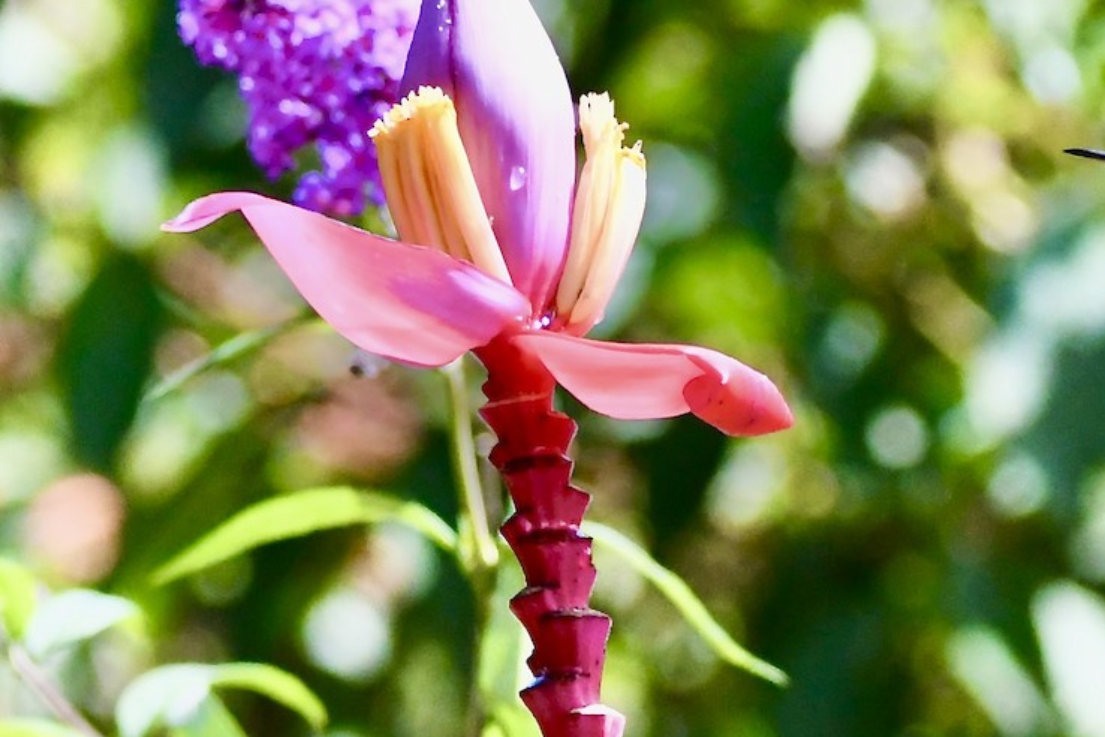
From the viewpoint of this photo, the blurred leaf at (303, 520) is 595 millimeters away.
